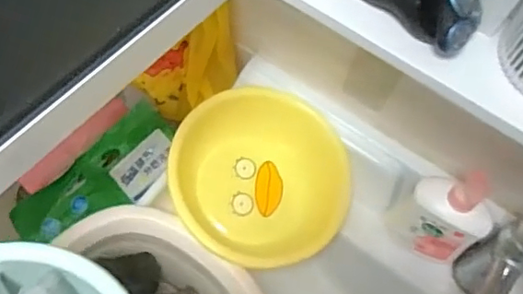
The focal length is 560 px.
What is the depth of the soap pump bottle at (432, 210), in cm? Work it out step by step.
Edge pixels: (384, 216), (492, 216)
Physical size ≈ 13.3 cm
Size in the image = 492 − 384 = 108 px
Depth = focal length × physical size / size in the image = 560 × 13.3 / 108 = 69.0 cm
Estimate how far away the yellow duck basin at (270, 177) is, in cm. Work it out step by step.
Edge pixels: (167, 177), (352, 177)
Physical size ≈ 24.3 cm
Size in the image = 352 − 167 = 185 px
Depth = focal length × physical size / size in the image = 560 × 24.3 / 185 = 73.6 cm
